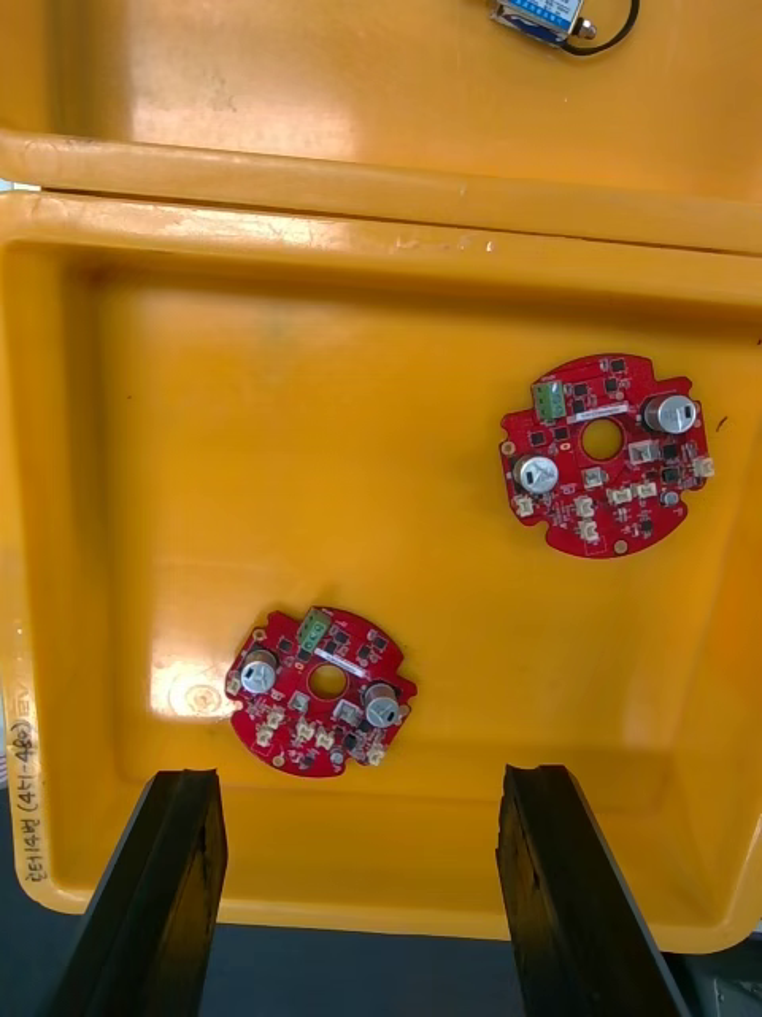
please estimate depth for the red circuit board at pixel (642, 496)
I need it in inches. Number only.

11.0

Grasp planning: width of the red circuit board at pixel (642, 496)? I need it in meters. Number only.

0.091

